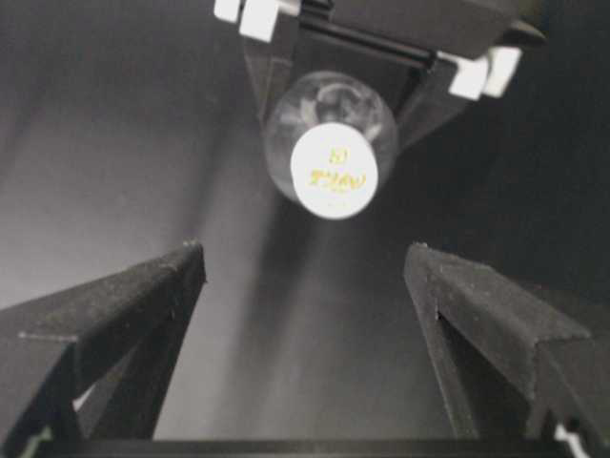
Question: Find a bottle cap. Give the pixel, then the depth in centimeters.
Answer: [334, 171], 22.3 cm

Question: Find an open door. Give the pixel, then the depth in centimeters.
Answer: This photo doesn't show any open door.

